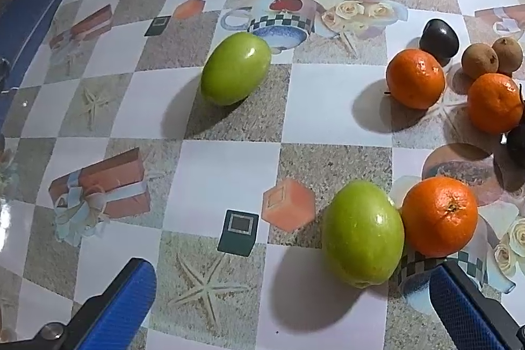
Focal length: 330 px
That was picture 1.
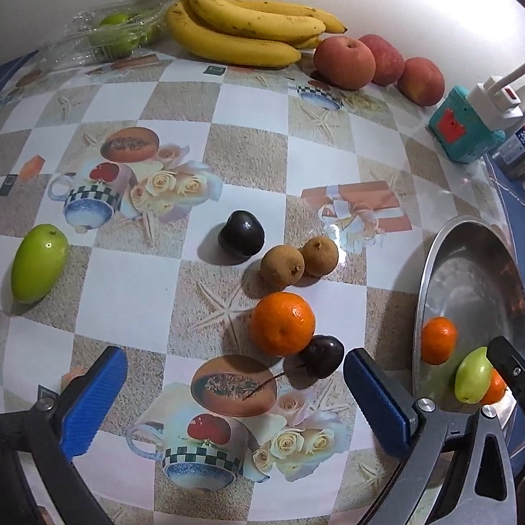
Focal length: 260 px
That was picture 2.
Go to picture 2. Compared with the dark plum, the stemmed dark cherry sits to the right in the photo.
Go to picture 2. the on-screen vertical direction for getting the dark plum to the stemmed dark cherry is down
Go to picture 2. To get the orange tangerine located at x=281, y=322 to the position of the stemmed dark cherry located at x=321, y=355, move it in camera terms 1.0 in right, 0.9 in down and 0.3 in forward.
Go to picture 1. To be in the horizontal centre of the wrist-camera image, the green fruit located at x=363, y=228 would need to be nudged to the left.
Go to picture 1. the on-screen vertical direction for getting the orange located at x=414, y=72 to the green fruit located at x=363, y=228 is down
